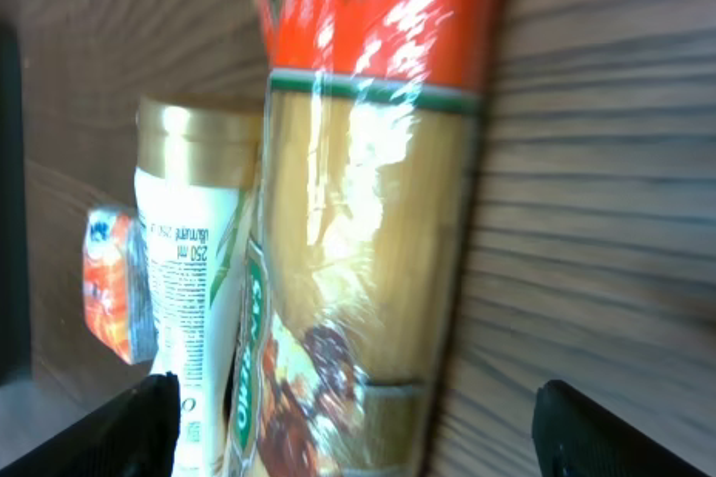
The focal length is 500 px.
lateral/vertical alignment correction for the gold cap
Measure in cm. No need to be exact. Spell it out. five centimetres left and three centimetres up
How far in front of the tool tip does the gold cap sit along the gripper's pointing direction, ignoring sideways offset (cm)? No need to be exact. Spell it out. nine centimetres
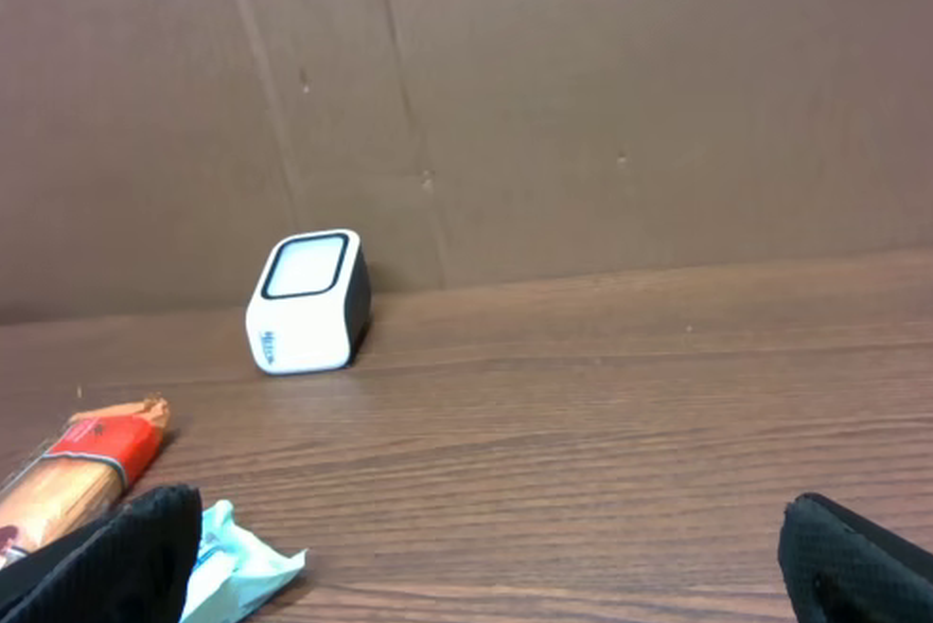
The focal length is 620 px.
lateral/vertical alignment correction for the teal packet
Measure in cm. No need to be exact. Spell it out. twelve centimetres left and eighteen centimetres down
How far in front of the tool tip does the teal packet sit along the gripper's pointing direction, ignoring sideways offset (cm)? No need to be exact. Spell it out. fourteen centimetres
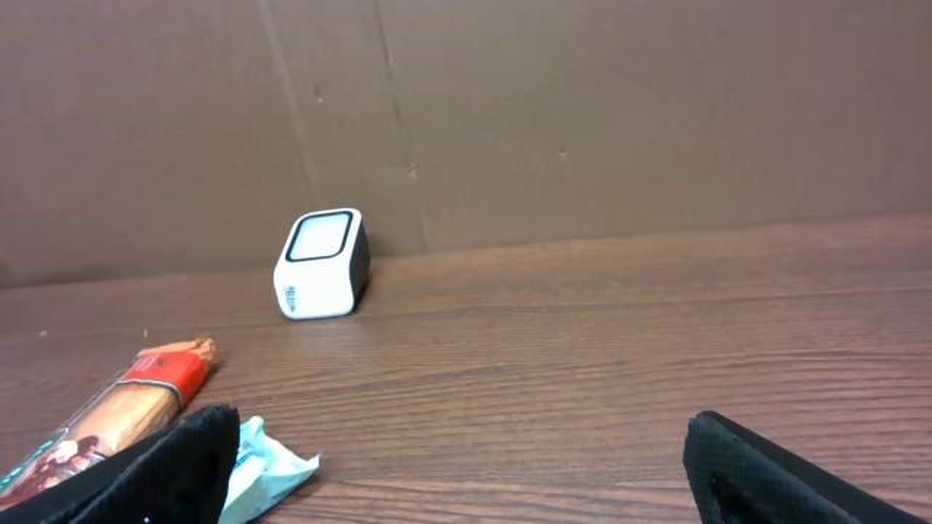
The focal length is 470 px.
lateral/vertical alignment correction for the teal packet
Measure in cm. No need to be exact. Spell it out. twelve centimetres left and eighteen centimetres down
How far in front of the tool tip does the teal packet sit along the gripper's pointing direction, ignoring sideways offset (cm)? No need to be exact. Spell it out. fifteen centimetres
